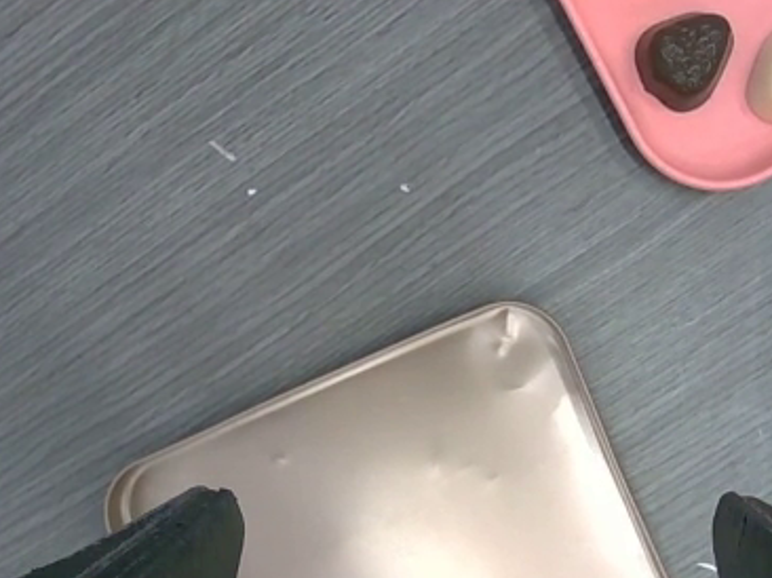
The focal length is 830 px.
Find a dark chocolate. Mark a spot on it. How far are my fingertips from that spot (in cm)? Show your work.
Where the fingertips would meet: pixel (474, 509), depth ≈ 14.9 cm
Dark chocolate: pixel (686, 49), depth ≈ 27.0 cm
Ahead = object depth - fingertip depth = 27.0 - 14.9 = 12.1 cm
Right of the fingertips ≈ 6.7 cm
Down from the fingertips ≈ -13.5 cm
Total distance = sqrt(ahead^2 + right^2 + down^2) = sqrt(12.1^2 + 6.7^2 + (-13.5)^2) = 19.3 cm
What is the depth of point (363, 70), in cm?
29.1
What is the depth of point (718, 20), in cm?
27.0
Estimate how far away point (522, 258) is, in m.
0.299
